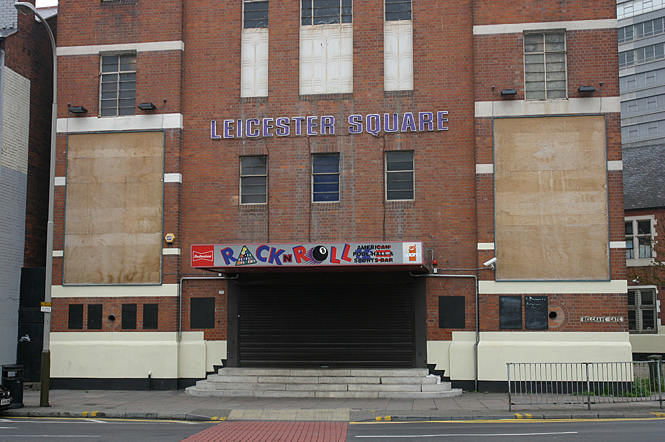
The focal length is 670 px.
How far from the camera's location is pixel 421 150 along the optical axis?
21219 mm

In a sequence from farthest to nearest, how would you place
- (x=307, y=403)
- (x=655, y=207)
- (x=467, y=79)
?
(x=655, y=207), (x=467, y=79), (x=307, y=403)

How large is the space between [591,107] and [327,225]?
8862mm

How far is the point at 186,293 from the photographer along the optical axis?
71.1 feet

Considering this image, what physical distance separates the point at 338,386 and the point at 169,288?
6.35 m

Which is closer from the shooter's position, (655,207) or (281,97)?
(281,97)

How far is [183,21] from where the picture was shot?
74.2 feet

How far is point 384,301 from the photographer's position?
20984mm

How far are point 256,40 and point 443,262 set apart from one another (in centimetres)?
961

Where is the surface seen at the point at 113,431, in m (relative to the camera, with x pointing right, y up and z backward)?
(-4.65, -4.46, -14.22)

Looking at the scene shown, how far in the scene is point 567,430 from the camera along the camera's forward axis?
1368 centimetres

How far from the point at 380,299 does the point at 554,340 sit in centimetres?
531

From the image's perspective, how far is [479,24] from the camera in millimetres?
21047

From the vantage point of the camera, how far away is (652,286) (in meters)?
33.5

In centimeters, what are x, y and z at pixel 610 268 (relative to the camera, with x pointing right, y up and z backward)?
(820, -141, -1980)

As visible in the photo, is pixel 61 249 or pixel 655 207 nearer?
pixel 61 249

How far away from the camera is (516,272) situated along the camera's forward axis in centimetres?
2023

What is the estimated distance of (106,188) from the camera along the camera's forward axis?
22141 mm

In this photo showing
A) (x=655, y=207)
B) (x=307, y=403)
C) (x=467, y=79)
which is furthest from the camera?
(x=655, y=207)

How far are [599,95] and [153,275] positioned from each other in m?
15.0

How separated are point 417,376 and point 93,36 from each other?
1557 cm

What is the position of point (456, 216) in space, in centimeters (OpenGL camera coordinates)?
(386, 15, -2088)

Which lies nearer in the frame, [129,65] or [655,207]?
[129,65]
